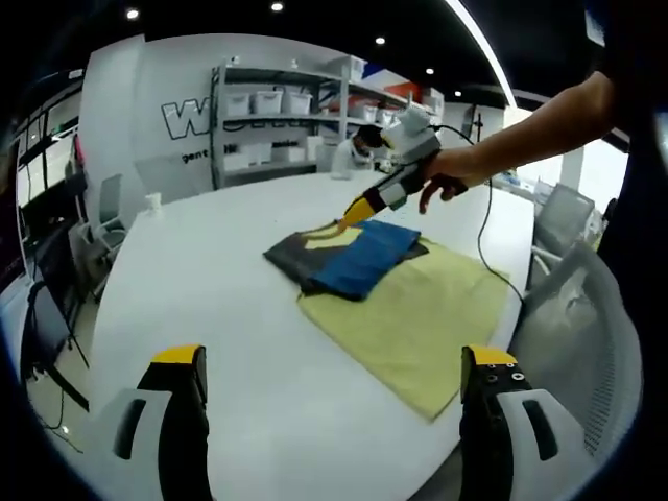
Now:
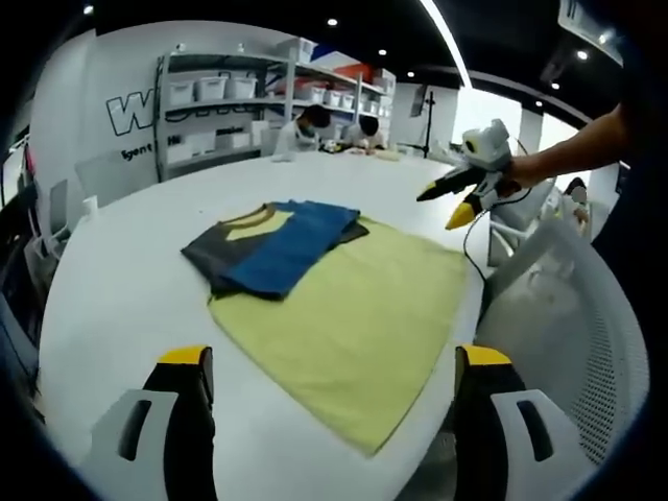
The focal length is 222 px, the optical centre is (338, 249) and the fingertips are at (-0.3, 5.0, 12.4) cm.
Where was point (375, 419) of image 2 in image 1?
[434, 393]
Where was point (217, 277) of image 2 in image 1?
[305, 279]
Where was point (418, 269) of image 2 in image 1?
[468, 285]
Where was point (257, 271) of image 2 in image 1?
[338, 277]
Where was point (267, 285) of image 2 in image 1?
[349, 288]
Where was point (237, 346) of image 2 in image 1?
[326, 334]
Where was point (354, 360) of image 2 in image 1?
[420, 349]
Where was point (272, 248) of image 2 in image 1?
[349, 259]
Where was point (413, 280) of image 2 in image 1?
[466, 293]
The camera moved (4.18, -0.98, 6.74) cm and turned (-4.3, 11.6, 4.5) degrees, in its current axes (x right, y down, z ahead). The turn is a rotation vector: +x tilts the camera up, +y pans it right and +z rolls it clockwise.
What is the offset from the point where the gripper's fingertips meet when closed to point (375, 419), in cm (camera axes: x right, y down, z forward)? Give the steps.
Same point in image 1: (434, 393)
Lens distortion: too large to triangulate
Depth: about 14.4 cm
Right of the camera: about 3.1 cm
Down from the camera: about 14.2 cm
Offset = (right, down, depth) - fingertips = (3.1, 14.2, 14.4) - (-0.3, 5.0, 12.4) = (3.4, 9.2, 2.0) cm
Is that point where the fingertips would close? no
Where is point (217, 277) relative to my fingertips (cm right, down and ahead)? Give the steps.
Same point in image 1: (305, 279)
Lens distortion: too large to triangulate
Depth: about 25.9 cm
Right of the camera: about -15.8 cm
Down from the camera: about 3.6 cm
Offset = (right, down, depth) - fingertips = (-15.8, 3.6, 25.9) - (-0.3, 5.0, 12.4) = (-15.5, -1.4, 13.5) cm
Is that point where the fingertips would close? no
